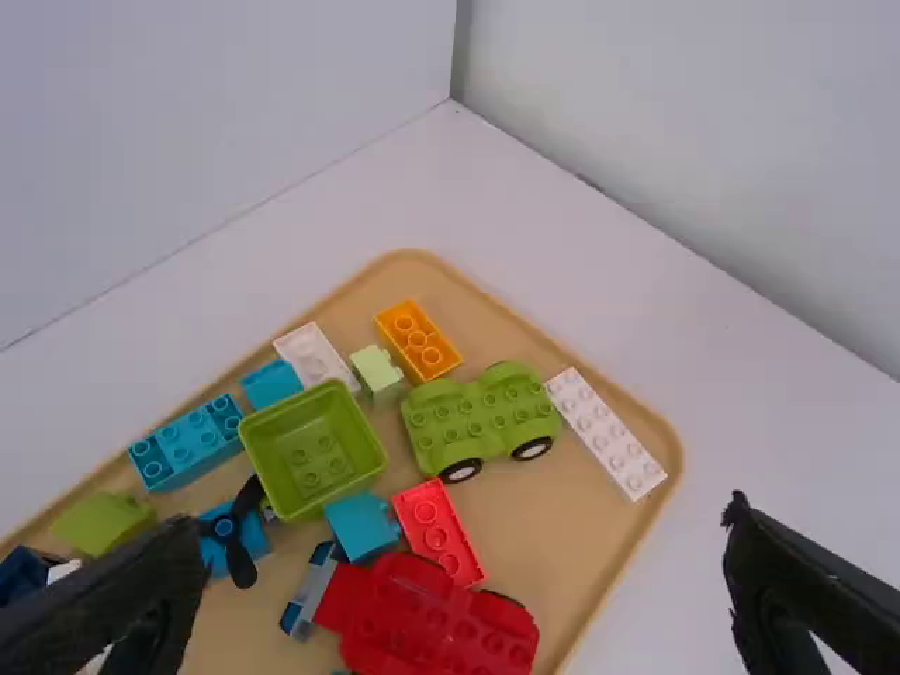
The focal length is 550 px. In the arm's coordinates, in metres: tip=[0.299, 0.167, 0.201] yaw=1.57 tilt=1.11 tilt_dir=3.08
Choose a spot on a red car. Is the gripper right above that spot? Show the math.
Red car: at (435, 620)
Where the gripper would land: below the image
Offset right in the image ~ 0.008 m
Offset up in the image ~ 0.024 m
Image right, in the arm's axes = (cos(yaw), sin(yaw)) = (cos(1.57), sin(1.57)) = (0.001, 1.000)
Image up, in the arm's axes = (-sin(yaw), cos(yaw)) = (-1.000, 0.001)
Move = offset right * image right + offset up * image up = 0.008 * (0.001, 1.000) + 0.024 * (-1.000, 0.001) = (-0.024, 0.008) m
Target = tip + move = (0.299, 0.167) + (-0.024, 0.008) = (0.275, 0.175) m
Length of the move = sqrt((-0.024)**2 + 0.008**2) = 0.025 m
Lined up (within 0.02 m)? 0.025 >= 0.02, so no
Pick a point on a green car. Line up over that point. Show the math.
Green car: at (481, 416)
Where the gripper would land: below the image
Offset right in the image ~ 0.034 m
Offset up in the image ~ 0.144 m
Image right, in the arm's axes = (cos(yaw), sin(yaw)) = (cos(1.57), sin(1.57)) = (0.001, 1.000)
Image up, in the arm's axes = (-sin(yaw), cos(yaw)) = (-1.000, 0.001)
Move = offset right * image right + offset up * image up = 0.034 * (0.001, 1.000) + 0.144 * (-1.000, 0.001) = (-0.144, 0.034) m
Target = tip + move = (0.299, 0.167) + (-0.144, 0.034) = (0.155, 0.201) m
Length of the move = sqrt((-0.144)**2 + 0.034**2) = 0.148 m
Lined up already (within 0.02 m)? 0.148 >= 0.02, so no
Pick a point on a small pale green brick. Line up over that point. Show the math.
Small pale green brick: at (377, 367)
Where the gripper would land: below the image
Offset right in the image ~ -0.033 m
Offset up in the image ~ 0.169 m
Image right, in the arm's axes = (cos(yaw), sin(yaw)) = (cos(1.57), sin(1.57)) = (0.001, 1.000)
Image up, in the arm's axes = (-sin(yaw), cos(yaw)) = (-1.000, 0.001)
Move = offset right * image right + offset up * image up = -0.033 * (0.001, 1.000) + 0.169 * (-1.000, 0.001) = (-0.169, -0.033) m
Target = tip + move = (0.299, 0.167) + (-0.169, -0.033) = (0.130, 0.134) m
Length of the move = sqrt((-0.169)**2 + (-0.033)**2) = 0.172 m
Lined up already (within 0.02 m)? 0.172 >= 0.02, so no
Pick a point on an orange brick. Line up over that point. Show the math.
Orange brick: at (418, 342)
Where the gripper would land: below the image
Offset right in the image ~ -0.008 m
Offset up in the image ~ 0.200 m
Image right, in the arm's axes = (cos(yaw), sin(yaw)) = (cos(1.57), sin(1.57)) = (0.001, 1.000)
Image up, in the arm's axes = (-sin(yaw), cos(yaw)) = (-1.000, 0.001)
Move = offset right * image right + offset up * image up = -0.008 * (0.001, 1.000) + 0.200 * (-1.000, 0.001) = (-0.200, -0.008) m
Target = tip + move = (0.299, 0.167) + (-0.200, -0.008) = (0.099, 0.159) m
Length of the move = sqrt((-0.200)**2 + (-0.008)**2) = 0.200 m
Lined up already (within 0.02 m)? 0.200 >= 0.02, so no
